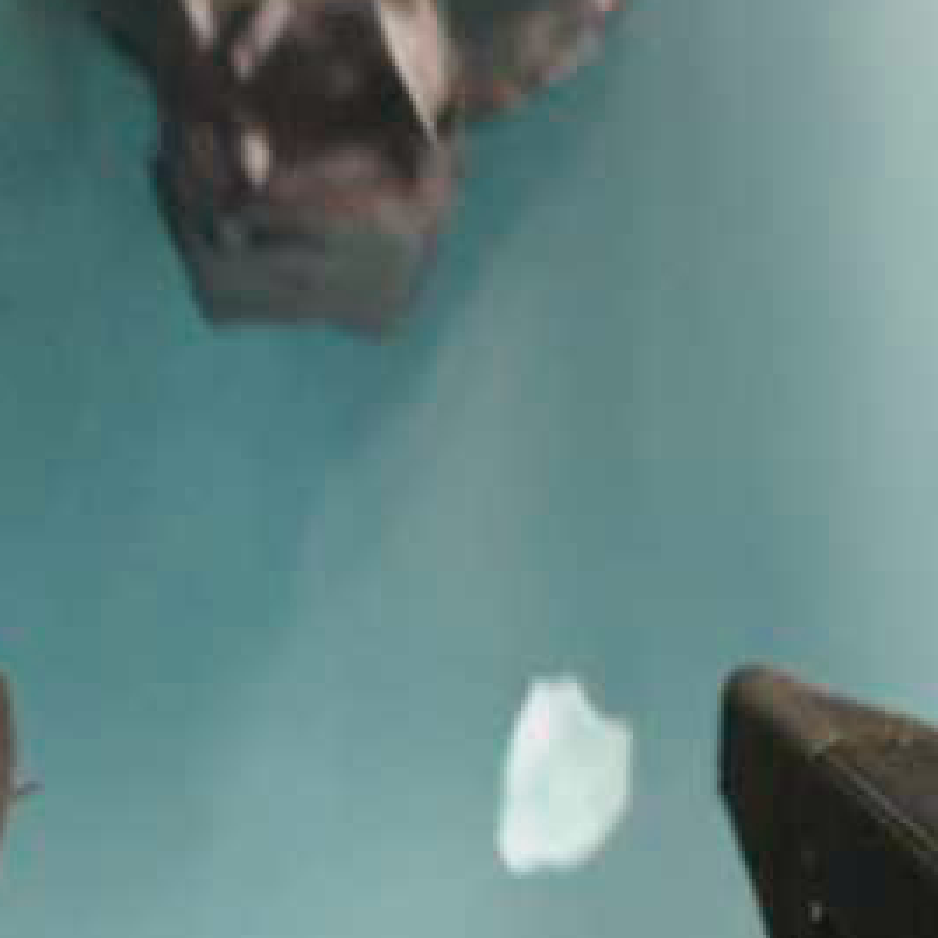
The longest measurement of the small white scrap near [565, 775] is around 0.7 inches.
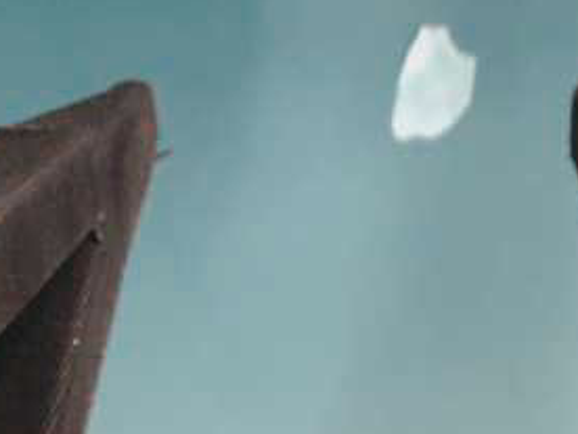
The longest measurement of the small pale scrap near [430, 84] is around 0.7 inches.
